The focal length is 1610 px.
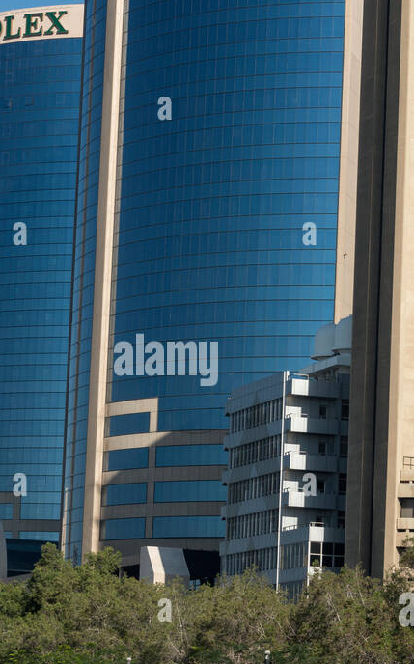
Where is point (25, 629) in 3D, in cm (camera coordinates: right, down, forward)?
(-838, 1376, 7382)

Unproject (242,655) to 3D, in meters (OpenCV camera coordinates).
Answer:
(0.84, 7.61, 37.63)

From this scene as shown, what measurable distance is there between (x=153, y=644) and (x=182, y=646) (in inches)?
110

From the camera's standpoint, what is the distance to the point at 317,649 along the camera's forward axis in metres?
37.6

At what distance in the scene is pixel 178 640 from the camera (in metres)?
58.0

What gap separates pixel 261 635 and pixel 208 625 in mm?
4713

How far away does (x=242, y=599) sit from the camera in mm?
65875

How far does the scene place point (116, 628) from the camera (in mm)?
68228

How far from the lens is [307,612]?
6269 centimetres

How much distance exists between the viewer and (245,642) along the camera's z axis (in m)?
55.6

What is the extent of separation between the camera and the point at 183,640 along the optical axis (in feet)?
191

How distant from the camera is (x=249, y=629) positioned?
195 feet

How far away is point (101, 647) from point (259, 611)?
8.33 m

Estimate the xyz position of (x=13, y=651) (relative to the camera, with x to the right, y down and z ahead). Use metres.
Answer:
(-7.63, 12.66, 63.12)

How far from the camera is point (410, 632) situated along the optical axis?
2451 inches

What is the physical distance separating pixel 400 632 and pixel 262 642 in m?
17.2

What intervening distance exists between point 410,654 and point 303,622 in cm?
426
